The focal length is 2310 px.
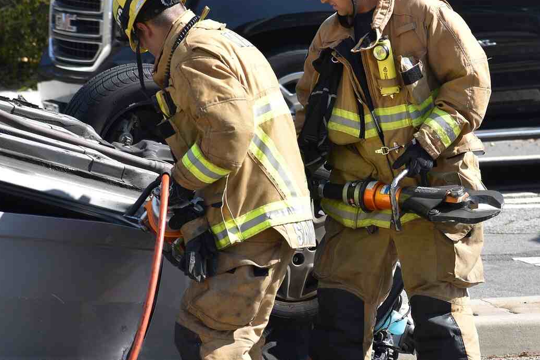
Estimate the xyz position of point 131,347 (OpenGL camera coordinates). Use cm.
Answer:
(-43, -52, -714)

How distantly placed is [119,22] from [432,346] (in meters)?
1.45

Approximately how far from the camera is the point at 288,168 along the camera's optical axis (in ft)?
24.1

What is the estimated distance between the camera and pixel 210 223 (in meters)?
7.14

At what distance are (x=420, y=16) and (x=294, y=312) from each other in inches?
45.8

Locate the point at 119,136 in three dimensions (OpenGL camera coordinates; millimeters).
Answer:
(-741, 214, -11413)

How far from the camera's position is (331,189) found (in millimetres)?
7869

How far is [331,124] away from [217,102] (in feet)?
3.29

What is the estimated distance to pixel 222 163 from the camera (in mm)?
6889

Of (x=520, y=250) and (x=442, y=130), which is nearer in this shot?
(x=442, y=130)

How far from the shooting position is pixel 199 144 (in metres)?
7.00

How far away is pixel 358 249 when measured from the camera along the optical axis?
7.74 metres

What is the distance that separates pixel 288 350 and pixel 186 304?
1.02 meters

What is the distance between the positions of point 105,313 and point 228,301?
18.2 inches

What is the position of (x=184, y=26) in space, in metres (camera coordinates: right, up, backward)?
(-0.27, 0.48, -7.23)

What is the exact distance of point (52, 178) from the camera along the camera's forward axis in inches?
283

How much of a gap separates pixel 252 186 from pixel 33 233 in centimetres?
72

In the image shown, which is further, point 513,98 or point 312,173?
point 513,98

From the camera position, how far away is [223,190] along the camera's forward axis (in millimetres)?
7139

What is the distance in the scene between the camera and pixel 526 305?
32.2ft
